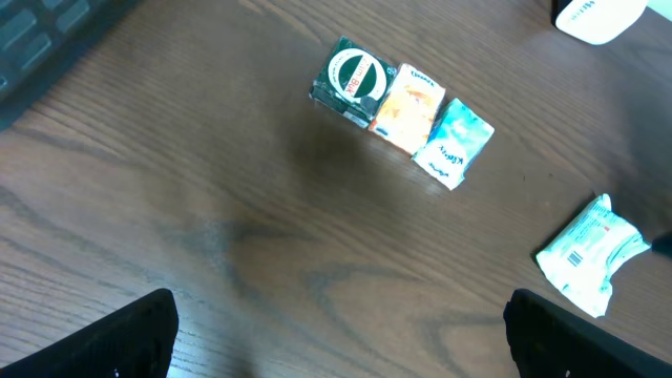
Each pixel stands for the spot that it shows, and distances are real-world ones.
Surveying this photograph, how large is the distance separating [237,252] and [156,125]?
0.121 m

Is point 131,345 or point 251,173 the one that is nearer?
point 131,345

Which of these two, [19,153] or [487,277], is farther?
[487,277]

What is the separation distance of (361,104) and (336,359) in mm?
214

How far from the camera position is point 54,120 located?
25.0cm

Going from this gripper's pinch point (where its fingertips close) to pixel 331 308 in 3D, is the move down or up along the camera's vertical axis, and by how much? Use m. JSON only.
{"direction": "down", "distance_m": 0.063}

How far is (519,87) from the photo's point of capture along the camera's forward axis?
1.321ft

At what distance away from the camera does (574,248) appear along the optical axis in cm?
35.2

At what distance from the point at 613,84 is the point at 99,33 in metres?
0.596

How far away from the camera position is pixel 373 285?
0.292 m

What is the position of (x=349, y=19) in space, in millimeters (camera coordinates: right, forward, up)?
(11, 353, 177)

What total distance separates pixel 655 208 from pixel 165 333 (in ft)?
1.820

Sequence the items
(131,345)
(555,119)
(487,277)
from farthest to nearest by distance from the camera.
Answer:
(555,119)
(487,277)
(131,345)

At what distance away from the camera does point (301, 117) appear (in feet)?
1.018

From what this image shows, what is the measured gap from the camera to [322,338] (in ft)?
0.885

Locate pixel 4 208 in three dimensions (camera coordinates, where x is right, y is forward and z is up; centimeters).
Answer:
(-22.6, 22.9, -1.3)

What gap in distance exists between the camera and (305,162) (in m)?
0.301

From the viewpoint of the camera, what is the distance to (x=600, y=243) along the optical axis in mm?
356

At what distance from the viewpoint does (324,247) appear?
0.288 meters

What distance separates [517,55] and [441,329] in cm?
33.6

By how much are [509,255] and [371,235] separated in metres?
0.151

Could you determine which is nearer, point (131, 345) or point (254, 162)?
point (131, 345)

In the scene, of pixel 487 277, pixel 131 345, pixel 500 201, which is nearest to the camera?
pixel 131 345

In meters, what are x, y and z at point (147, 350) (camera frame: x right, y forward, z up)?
(-0.048, 0.085, -0.040)

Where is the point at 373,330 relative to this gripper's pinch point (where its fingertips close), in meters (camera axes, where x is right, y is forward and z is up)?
(0.030, 0.188, -0.083)

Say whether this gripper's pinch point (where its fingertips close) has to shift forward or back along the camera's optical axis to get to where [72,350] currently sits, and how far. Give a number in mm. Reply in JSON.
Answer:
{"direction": "back", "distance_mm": 31}

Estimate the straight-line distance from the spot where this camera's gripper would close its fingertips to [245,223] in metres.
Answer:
0.193
